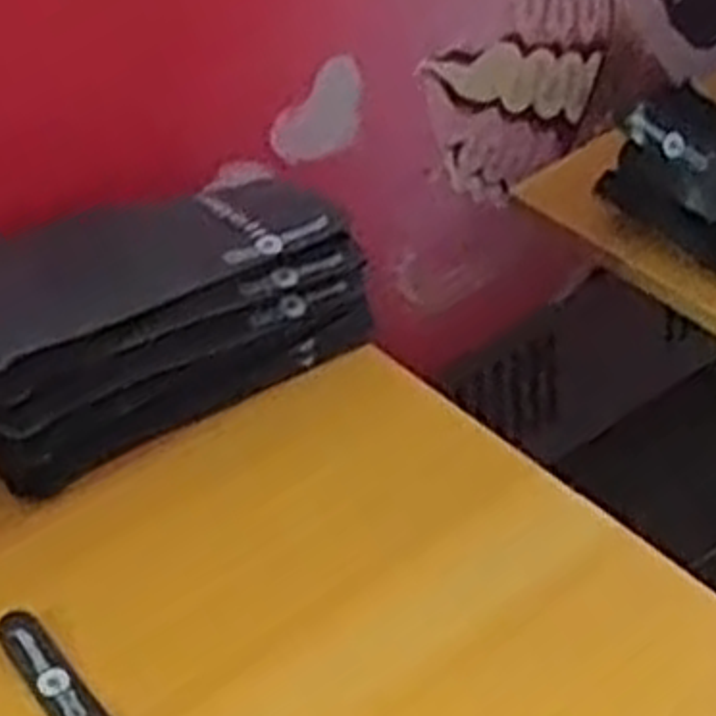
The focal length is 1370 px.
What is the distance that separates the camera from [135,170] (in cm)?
84.7

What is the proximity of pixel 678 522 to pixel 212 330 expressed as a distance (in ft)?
2.604

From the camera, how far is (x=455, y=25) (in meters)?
0.849

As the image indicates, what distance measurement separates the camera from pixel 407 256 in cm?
91.8

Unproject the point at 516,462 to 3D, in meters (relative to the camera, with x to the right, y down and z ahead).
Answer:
(0.074, 0.049, 0.637)

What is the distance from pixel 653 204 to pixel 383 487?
26.5cm

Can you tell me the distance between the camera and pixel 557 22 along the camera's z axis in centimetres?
90.3

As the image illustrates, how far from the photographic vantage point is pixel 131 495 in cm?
67.2

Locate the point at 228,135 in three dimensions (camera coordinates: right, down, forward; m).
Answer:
(-0.074, -0.128, 0.838)

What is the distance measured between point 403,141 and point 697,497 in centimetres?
62.4

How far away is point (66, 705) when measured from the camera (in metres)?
0.569

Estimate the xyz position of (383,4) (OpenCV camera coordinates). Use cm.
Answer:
(1.7, -19.8, 81.2)

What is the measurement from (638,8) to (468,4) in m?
0.146

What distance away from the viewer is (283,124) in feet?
2.689

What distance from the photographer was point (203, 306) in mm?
685

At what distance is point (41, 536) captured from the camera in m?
0.655
